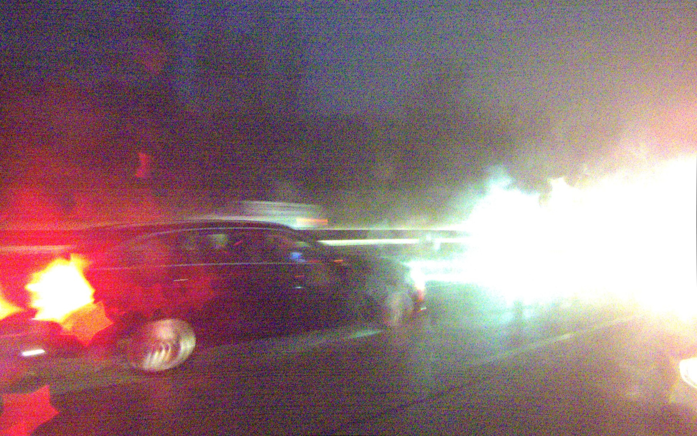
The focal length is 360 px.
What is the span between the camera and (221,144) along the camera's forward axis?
27.1 m

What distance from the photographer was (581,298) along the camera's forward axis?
7.10 metres

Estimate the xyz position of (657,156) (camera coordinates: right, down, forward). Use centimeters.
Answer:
(1773, -356, 2068)

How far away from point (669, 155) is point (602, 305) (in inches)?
786

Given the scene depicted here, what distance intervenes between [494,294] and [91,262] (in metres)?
6.69

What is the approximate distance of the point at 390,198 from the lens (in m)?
32.2

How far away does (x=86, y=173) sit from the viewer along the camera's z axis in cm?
2492

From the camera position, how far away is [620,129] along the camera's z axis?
21.4 m

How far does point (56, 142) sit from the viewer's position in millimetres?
20595

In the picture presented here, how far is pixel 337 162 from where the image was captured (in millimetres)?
29822

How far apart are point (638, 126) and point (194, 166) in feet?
93.5

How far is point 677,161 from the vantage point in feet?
66.2

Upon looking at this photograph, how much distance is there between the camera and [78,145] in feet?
69.7

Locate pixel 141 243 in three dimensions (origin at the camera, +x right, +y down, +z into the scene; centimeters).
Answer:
(-214, 23, 365)

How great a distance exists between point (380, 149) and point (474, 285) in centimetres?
2662

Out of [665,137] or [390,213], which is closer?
[665,137]

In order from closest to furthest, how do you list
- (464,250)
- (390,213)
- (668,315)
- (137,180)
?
(668,315) < (464,250) < (137,180) < (390,213)

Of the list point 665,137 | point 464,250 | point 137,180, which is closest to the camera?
point 464,250

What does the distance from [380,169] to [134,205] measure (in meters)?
19.4

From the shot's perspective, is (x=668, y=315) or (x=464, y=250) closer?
(x=668, y=315)

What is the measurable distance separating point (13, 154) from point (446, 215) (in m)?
31.8

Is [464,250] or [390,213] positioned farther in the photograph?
[390,213]

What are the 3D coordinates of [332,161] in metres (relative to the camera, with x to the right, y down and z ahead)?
(-1.58, -4.72, 29.82)
